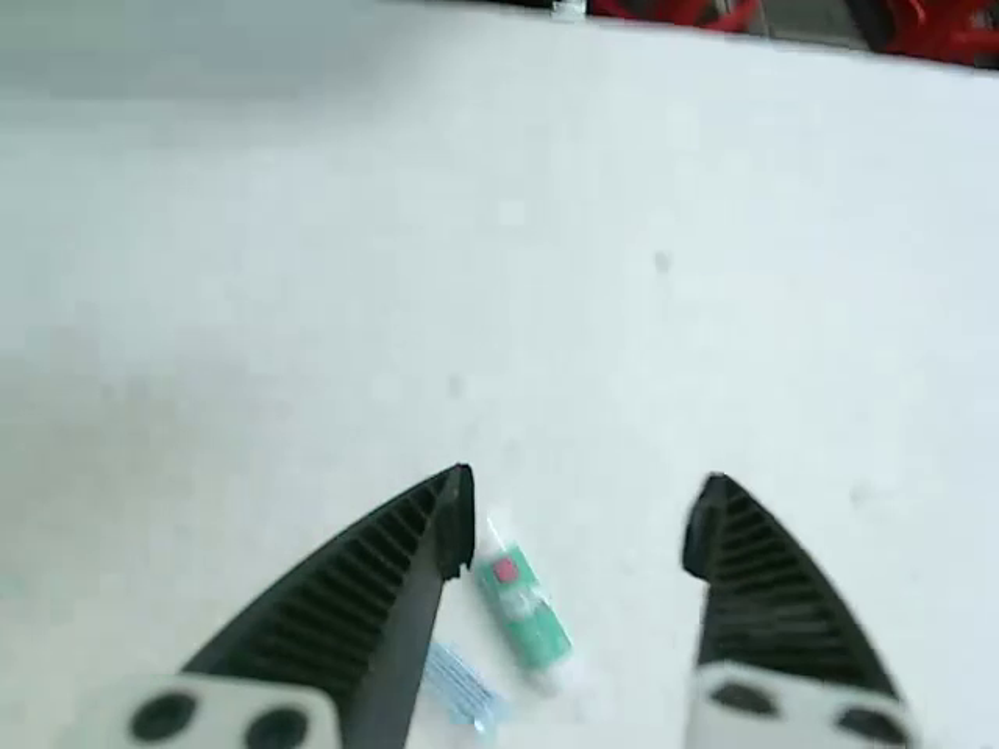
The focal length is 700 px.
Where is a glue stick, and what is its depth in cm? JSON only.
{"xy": [523, 617], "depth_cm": 28.1}
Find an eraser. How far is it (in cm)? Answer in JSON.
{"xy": [461, 688], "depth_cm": 27.1}
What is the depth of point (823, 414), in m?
0.351
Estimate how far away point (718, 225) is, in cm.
38.0
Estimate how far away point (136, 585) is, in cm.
27.5
